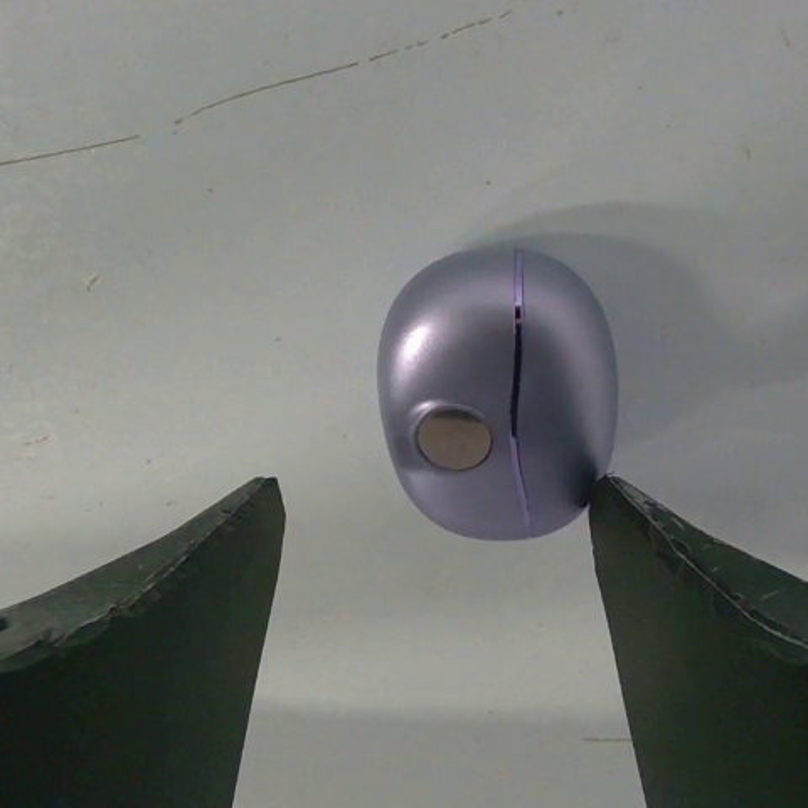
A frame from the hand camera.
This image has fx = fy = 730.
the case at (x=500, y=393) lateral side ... right
